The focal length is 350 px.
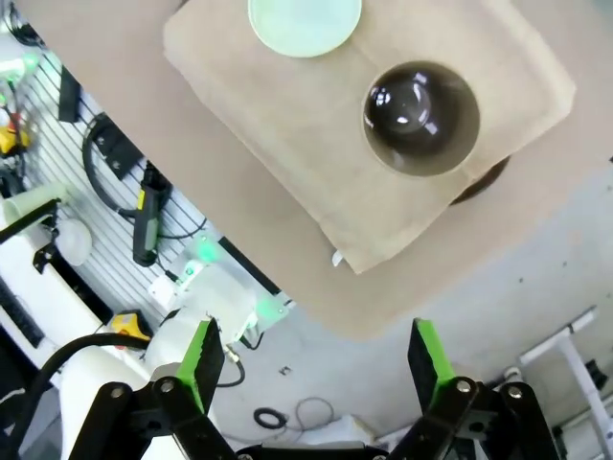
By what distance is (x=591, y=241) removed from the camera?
119.0 centimetres

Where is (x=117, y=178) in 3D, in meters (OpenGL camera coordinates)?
(-0.397, 0.123, -0.633)

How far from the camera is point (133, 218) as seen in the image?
2.178 feet

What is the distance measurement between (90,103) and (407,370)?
1.732m

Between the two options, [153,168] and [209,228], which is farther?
[209,228]

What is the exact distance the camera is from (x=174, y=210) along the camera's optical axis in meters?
0.645

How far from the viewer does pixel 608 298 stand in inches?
50.45

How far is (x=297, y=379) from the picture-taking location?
71.46 inches

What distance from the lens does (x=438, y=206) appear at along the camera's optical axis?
1.268 feet

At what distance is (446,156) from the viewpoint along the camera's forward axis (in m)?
0.245

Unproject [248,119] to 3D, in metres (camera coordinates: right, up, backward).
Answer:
(-0.073, 0.140, -0.389)

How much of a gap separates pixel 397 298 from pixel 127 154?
54.7 cm

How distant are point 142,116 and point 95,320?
59.4cm

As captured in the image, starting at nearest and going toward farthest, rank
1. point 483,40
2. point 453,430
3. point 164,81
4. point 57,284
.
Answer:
1. point 453,430
2. point 483,40
3. point 164,81
4. point 57,284

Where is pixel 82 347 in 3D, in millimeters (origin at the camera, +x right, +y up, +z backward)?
(-295, -141, -367)

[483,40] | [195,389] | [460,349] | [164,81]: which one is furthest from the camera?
[460,349]

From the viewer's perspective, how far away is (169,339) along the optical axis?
0.481 m

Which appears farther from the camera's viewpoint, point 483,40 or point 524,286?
point 524,286

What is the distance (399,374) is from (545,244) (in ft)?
3.169

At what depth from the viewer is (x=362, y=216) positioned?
0.414 meters

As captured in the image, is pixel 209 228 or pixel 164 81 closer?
pixel 164 81

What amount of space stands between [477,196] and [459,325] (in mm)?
1267

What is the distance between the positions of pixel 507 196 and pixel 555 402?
6.912 ft
